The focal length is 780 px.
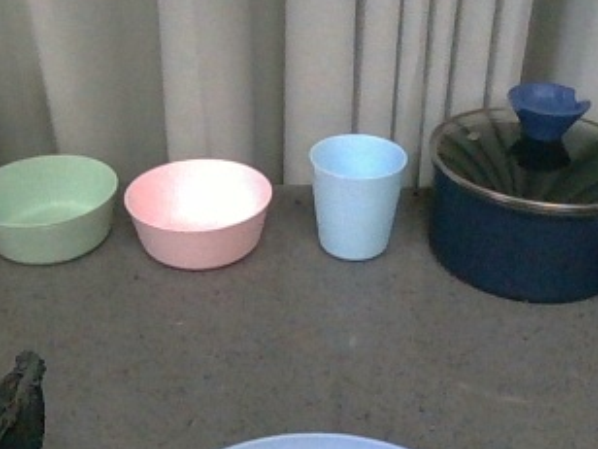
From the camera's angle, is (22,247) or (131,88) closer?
(22,247)

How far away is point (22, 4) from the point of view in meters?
0.649

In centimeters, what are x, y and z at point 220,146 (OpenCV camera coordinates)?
(-7.1, -7.0, 69.4)

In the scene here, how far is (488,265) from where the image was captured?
0.574 meters

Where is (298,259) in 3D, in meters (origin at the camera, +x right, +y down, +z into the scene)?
(-0.001, 0.028, 0.620)

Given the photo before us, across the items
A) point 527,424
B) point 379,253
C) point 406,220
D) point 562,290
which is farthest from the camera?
point 406,220

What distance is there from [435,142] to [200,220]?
0.207 meters

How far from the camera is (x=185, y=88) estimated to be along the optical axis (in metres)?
0.663

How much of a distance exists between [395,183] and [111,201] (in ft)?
0.755

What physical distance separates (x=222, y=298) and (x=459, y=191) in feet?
0.628

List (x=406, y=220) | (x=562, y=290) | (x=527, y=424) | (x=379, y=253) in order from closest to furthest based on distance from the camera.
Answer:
(x=527, y=424) → (x=562, y=290) → (x=379, y=253) → (x=406, y=220)

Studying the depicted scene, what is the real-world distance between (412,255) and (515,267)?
9.0 cm

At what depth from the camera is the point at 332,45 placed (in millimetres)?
646

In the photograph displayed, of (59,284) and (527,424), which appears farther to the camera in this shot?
(59,284)

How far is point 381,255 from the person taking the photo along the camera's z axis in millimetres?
624

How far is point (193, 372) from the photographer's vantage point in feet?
1.658

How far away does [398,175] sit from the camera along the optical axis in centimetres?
58.5

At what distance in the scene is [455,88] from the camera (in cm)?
68.1

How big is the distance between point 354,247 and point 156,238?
0.506ft

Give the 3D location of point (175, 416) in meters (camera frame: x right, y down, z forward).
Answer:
(-0.075, 0.117, 0.472)

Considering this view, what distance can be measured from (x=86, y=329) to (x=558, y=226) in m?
0.336

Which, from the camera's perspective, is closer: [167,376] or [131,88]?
[167,376]

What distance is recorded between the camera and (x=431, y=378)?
506 mm
